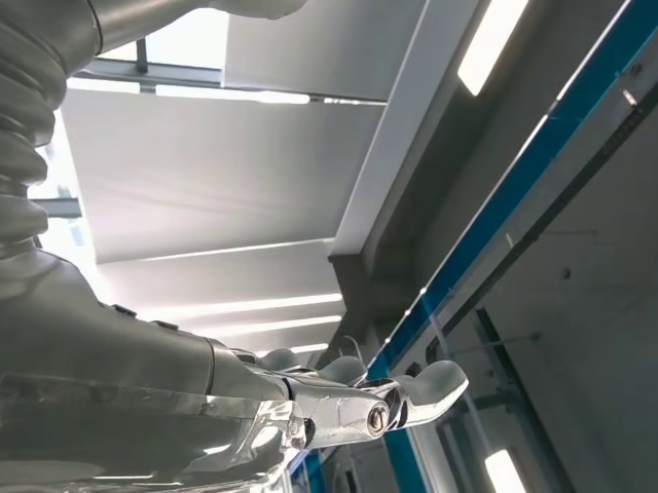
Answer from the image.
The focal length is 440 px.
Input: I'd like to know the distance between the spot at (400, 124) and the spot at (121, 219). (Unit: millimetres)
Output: 2107 mm
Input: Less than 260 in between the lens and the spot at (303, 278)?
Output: yes
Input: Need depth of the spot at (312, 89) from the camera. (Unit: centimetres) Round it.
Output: 281 cm
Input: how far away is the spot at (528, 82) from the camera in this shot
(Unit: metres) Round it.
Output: 2.55 m
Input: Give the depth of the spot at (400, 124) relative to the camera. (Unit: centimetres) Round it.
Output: 298 cm
